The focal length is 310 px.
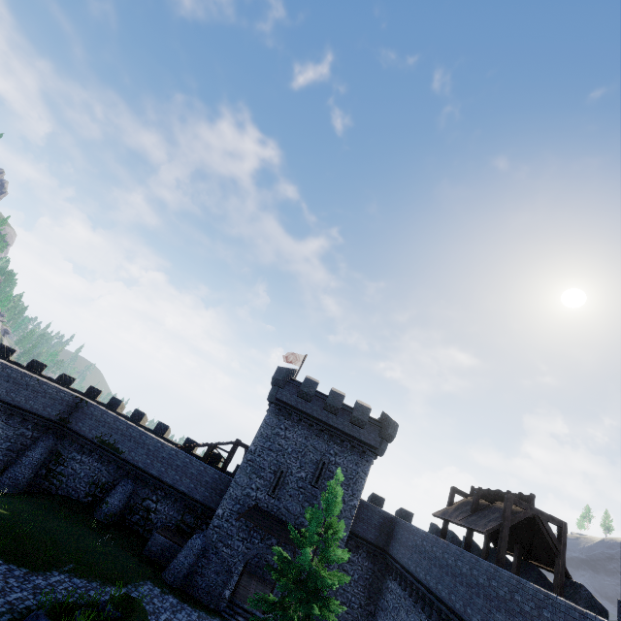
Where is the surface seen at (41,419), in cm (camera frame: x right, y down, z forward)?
(-2383, 966, 2748)

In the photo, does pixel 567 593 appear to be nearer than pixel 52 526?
Yes

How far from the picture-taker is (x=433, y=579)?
17734mm

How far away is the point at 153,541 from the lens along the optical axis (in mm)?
23688

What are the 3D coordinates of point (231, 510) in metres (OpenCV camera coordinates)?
(-6.09, 15.44, 23.92)

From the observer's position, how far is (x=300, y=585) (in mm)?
15648

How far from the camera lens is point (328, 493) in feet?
59.0

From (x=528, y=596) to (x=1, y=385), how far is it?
37.0m

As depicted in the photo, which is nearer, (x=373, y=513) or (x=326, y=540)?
(x=326, y=540)

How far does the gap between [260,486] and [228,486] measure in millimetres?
4312

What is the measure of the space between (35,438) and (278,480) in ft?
72.5

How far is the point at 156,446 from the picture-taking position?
28.2 metres

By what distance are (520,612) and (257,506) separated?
17.7 metres

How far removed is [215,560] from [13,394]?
21661mm

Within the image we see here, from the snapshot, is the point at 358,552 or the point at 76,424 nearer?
the point at 358,552

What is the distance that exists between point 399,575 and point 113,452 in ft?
83.2

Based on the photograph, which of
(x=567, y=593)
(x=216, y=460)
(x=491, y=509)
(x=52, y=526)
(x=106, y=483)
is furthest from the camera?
(x=216, y=460)

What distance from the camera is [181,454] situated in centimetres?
2806

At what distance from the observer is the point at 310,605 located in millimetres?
14695

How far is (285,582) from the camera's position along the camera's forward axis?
15.1m

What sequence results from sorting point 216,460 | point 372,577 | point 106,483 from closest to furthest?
1. point 372,577
2. point 106,483
3. point 216,460

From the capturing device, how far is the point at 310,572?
15523mm

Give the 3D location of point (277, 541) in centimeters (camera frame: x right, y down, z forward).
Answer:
(-244, 1735, 2328)
